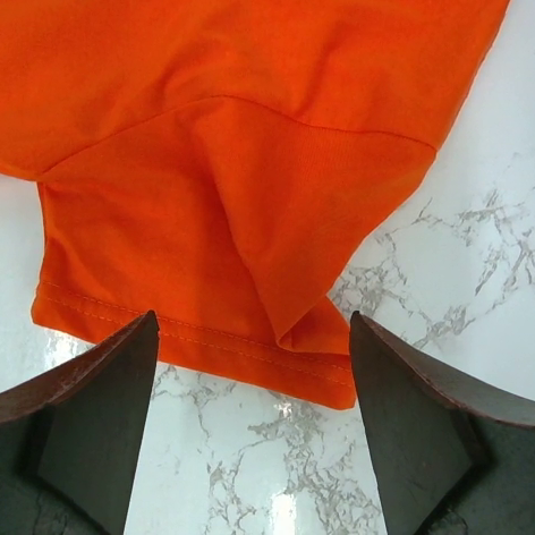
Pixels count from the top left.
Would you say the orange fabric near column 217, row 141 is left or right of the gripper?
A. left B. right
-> A
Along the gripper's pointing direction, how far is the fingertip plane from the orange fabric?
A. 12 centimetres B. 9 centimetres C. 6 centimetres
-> B
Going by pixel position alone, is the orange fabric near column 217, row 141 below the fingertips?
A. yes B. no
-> B
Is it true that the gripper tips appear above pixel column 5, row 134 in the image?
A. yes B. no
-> B
